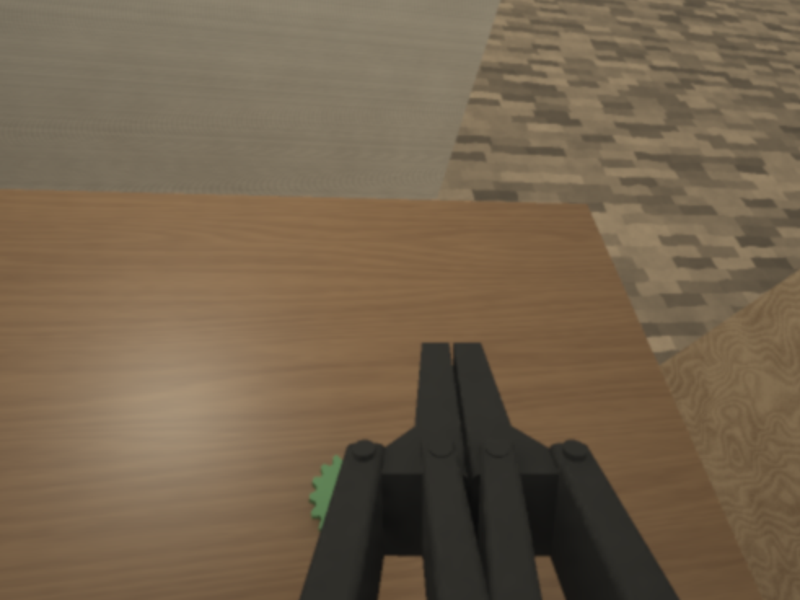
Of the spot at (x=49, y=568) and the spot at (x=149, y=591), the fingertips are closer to the spot at (x=149, y=591).
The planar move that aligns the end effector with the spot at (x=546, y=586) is 4.8cm to the right and 12.9cm down.
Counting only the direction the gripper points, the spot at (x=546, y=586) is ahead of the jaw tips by 3.3cm.
